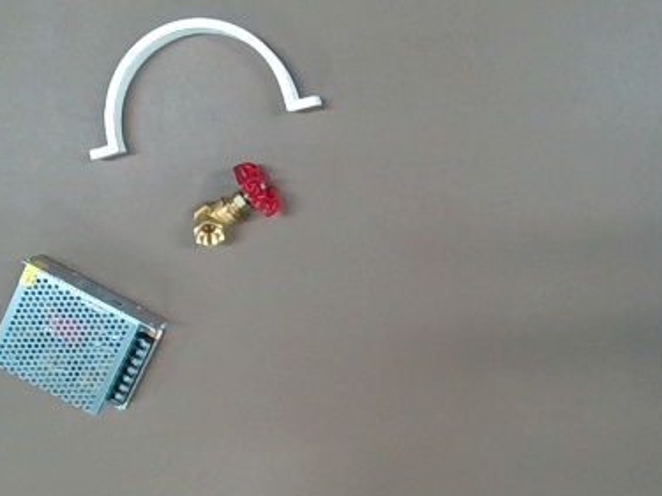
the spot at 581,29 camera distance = 22.8 in.
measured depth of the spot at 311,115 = 23.4 in.
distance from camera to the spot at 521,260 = 23.8 in.
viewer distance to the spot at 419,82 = 23.1 in.
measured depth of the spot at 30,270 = 22.9 in.
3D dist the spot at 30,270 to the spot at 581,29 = 19.9 in.
